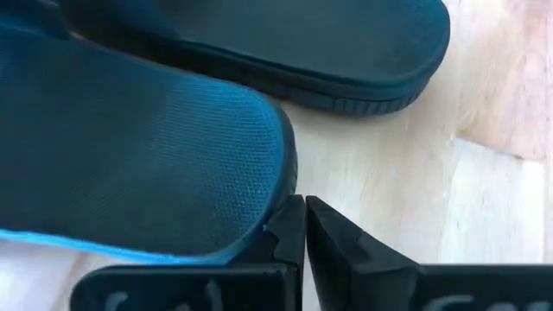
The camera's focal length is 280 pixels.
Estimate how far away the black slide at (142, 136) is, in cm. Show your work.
Physical size ≈ 8.1 cm
Edge pixels: (122, 256), (154, 65)
Size in the image = √((154 - 122)² + (256 - 65)²) = 194 px
Depth = focal length · physical size / size in the image = 280 · 8.1 / 194 = 11.7 cm
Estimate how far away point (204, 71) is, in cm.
14.1
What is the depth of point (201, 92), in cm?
11.9
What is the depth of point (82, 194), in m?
0.10
